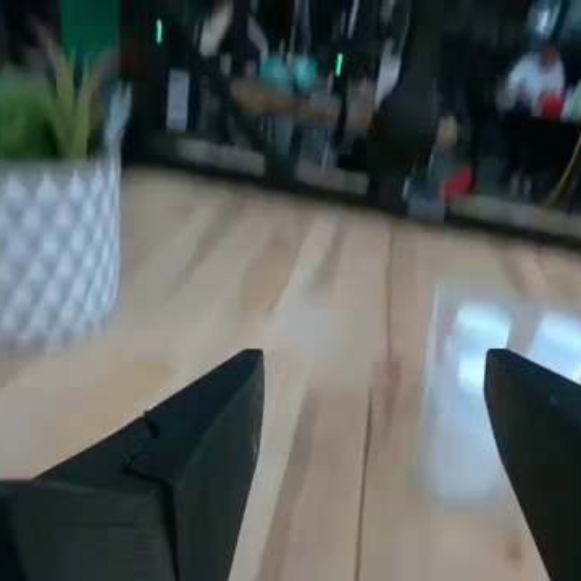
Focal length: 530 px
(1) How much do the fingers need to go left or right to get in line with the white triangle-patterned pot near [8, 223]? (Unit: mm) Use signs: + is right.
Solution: -206
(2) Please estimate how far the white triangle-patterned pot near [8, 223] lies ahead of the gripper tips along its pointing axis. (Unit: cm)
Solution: 20.4
